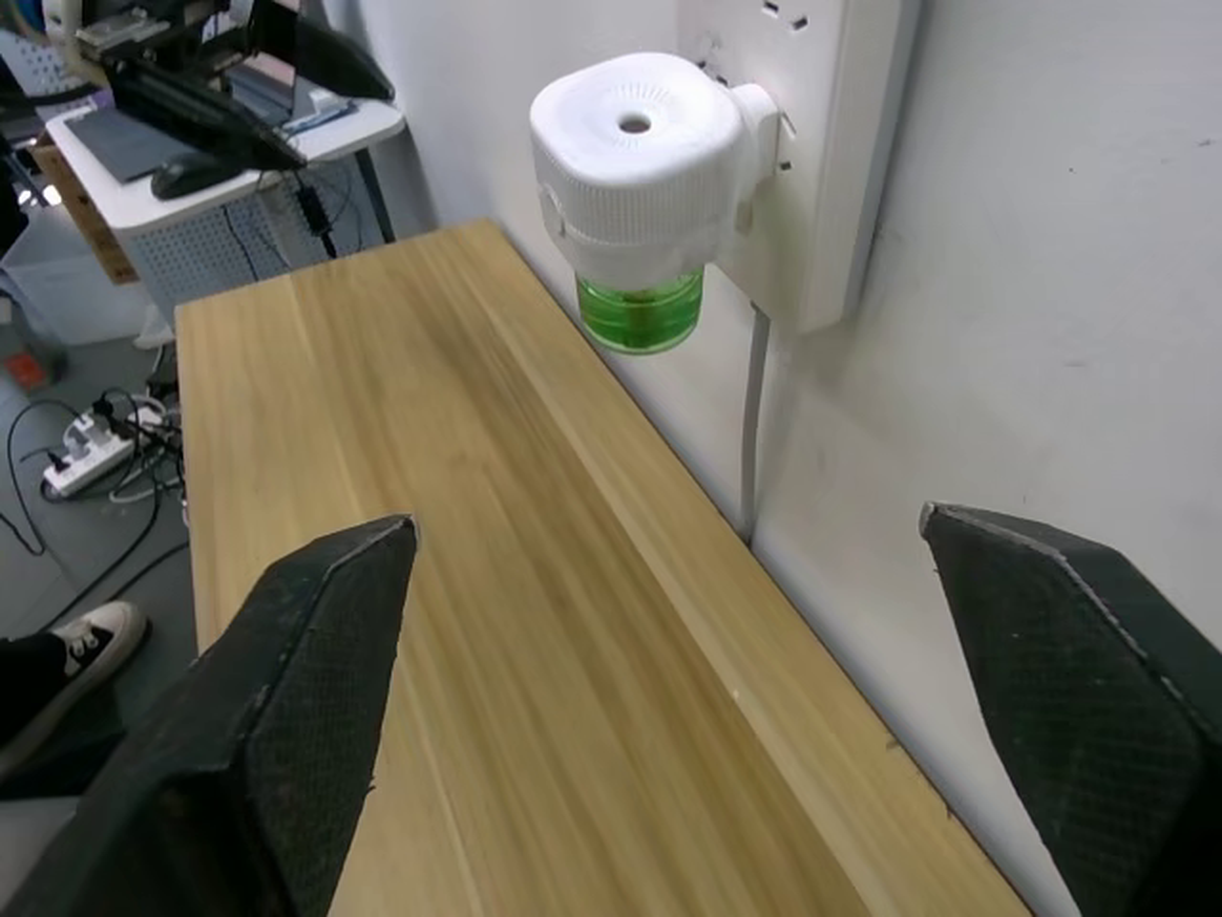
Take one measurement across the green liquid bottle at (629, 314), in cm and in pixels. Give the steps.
True size ≈ 3.6 cm
Endpoints: (583, 318), (699, 310)
Size in pixels = sqrt((699 - 583)^2 + (318 - 310)^2) = 116 px
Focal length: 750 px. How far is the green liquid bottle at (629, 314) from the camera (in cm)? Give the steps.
Distance = focal length * true size / size in pixels = 750 * 3.6 / 116 = 23.3 cm
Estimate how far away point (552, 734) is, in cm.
35.6
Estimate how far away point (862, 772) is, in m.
0.327
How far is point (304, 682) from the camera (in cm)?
6.6
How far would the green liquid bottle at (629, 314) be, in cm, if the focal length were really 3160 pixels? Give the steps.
Distance = focal length * true size / size in pixels = 3160 * 3.6 / 116 = 98.1 cm
